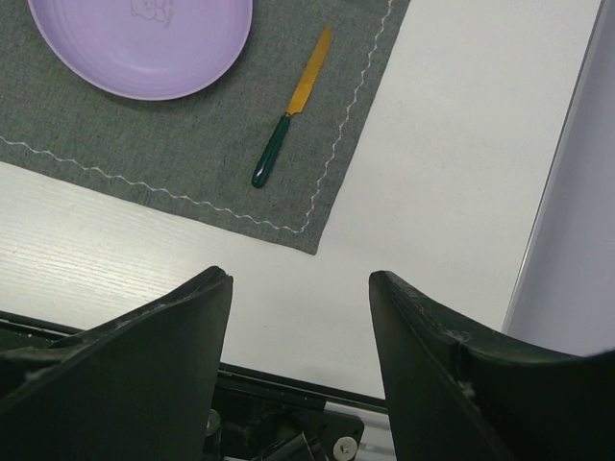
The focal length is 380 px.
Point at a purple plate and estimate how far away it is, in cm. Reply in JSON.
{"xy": [152, 50], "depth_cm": 37.3}
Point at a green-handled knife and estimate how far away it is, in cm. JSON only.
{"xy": [312, 69], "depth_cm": 41.3}
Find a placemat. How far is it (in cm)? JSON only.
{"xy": [180, 157], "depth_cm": 38.8}
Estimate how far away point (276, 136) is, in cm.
40.2
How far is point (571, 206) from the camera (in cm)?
49.0
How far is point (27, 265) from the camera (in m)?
0.36
